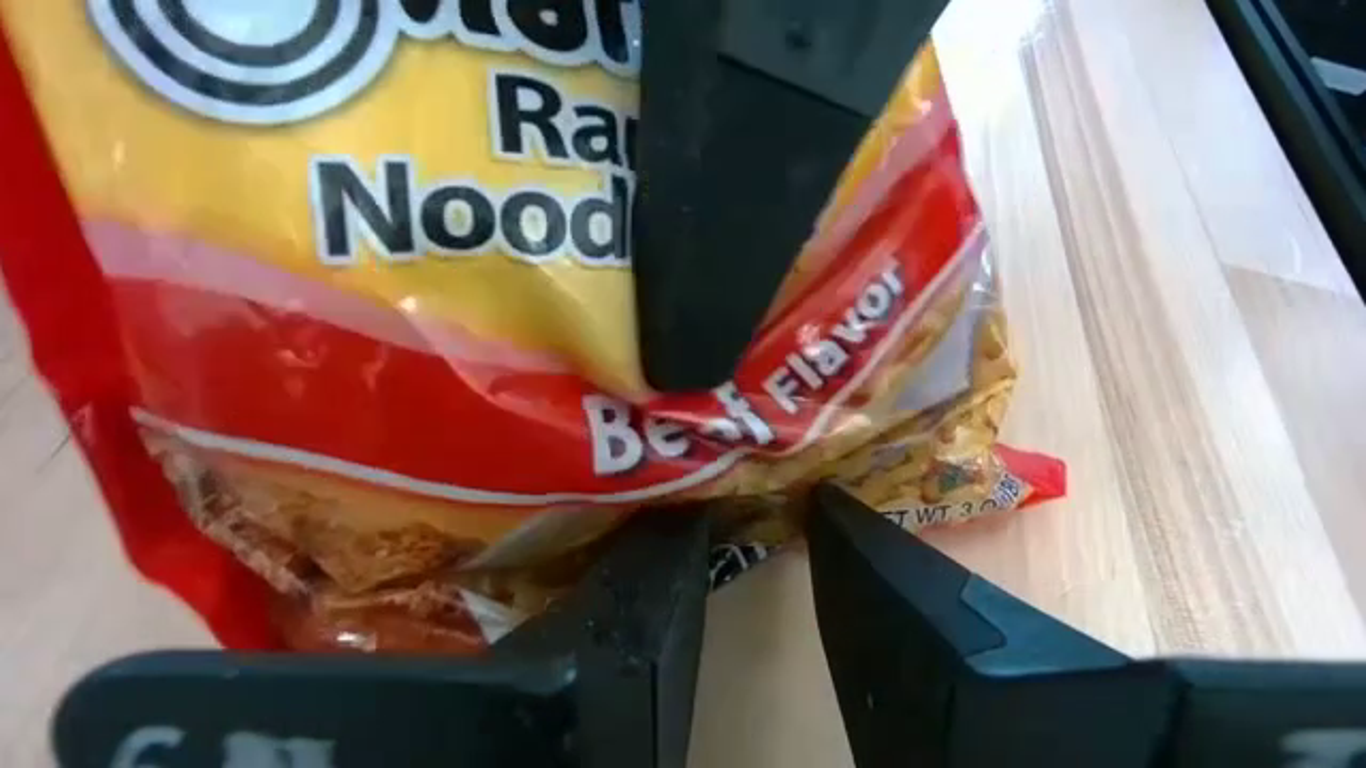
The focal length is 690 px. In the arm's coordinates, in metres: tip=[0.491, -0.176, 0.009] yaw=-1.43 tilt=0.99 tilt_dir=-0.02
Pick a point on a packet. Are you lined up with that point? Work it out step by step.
Packet: at (494, 321)
Spot straight below the gripper: (753, 511)
Offset right in the picture ≈ -0.040 m
Offset up in the picture ≈ -0.002 m
Picture right, in the arm's axes = (cos(yaw), sin(yaw)) = (cos(-1.43), sin(-1.43)) = (0.140, -0.990)
Picture up, in the arm's axes = (-sin(yaw), cos(yaw)) = (0.990, 0.140)
Move = offset right × picture right + offset up × picture up = -0.040 × (0.140, -0.990) + (-0.002) × (0.990, 0.140) = (-0.008, 0.039) m
Target = tip + move = (0.491, -0.176) + (-0.008, 0.039) = (0.483, -0.137) m
Length of the move = √((-0.008)² + 0.039²) = 0.040 m
Lined up (within 0.02 m)? 0.040 ≥ 0.02, so no
